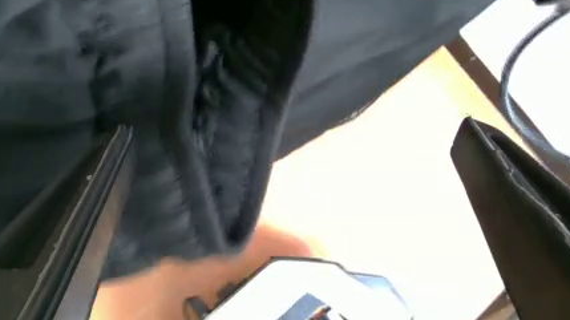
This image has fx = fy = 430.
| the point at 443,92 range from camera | 150 cm. |
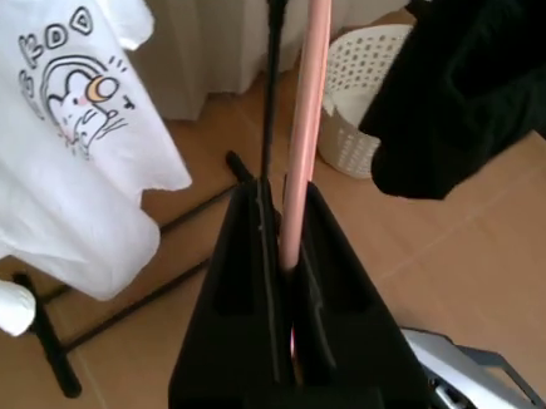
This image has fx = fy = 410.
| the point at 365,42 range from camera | 126 cm. |
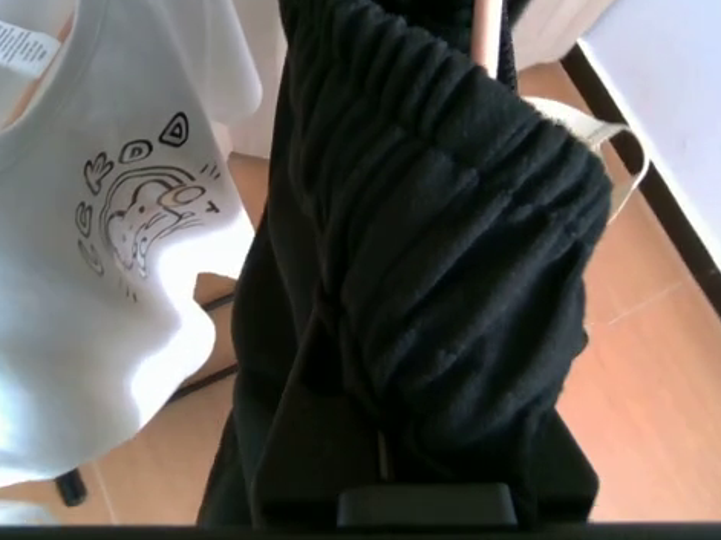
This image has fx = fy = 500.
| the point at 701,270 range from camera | 146 cm. |
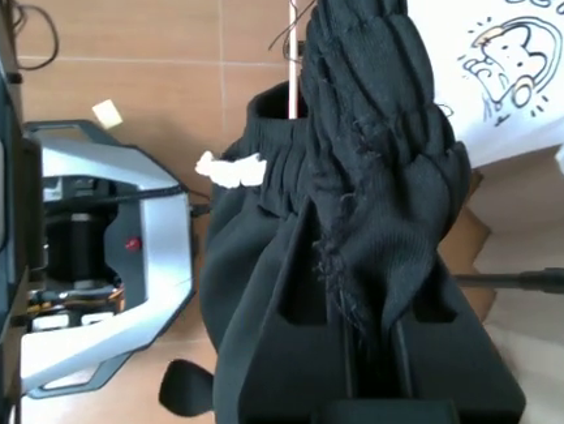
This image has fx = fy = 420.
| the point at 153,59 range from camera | 130 cm. |
